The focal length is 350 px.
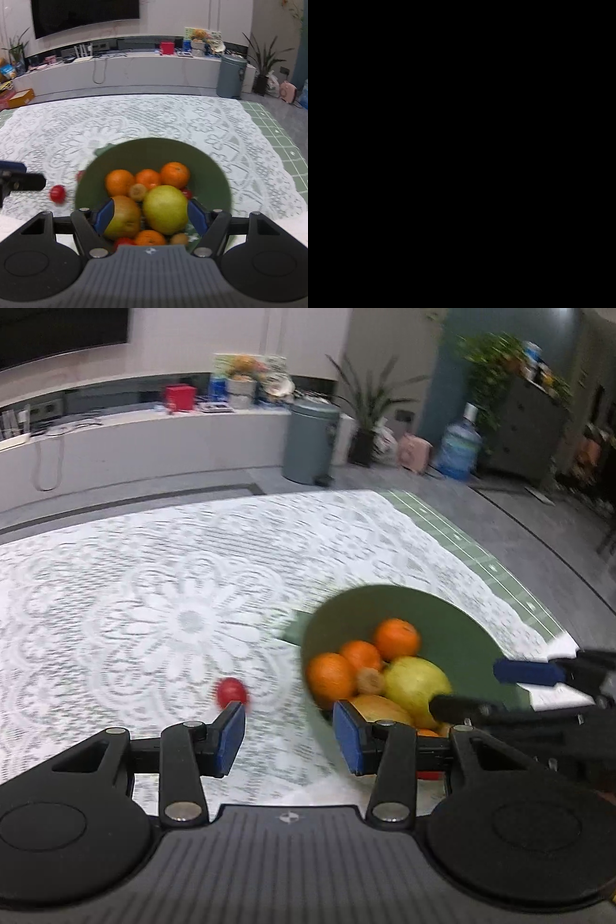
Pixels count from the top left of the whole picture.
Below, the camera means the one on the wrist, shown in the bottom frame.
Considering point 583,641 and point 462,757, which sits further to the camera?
point 583,641

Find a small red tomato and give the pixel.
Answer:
[232, 692]

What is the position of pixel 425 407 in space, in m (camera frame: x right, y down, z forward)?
(0.879, -1.526, 2.174)

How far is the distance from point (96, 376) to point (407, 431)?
6.810ft

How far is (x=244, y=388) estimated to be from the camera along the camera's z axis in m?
1.54

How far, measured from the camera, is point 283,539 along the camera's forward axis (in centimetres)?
51.8

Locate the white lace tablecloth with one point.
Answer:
(107, 612)

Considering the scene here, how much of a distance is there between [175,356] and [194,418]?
1.343ft

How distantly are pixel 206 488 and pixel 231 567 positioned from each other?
4.108ft

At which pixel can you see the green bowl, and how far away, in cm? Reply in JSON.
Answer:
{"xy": [453, 621], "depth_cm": 33.7}

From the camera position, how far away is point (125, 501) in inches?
53.29

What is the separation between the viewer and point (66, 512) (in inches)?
48.70

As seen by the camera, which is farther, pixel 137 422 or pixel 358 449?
pixel 358 449

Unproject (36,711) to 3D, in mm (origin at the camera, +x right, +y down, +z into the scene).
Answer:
(-254, 90, 253)

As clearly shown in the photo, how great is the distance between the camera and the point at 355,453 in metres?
2.01

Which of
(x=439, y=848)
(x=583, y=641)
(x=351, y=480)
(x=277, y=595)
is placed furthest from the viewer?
(x=351, y=480)

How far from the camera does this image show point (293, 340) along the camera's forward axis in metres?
1.53

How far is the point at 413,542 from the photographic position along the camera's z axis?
1.916 feet

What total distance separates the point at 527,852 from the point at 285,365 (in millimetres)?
2114

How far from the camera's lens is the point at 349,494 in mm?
680
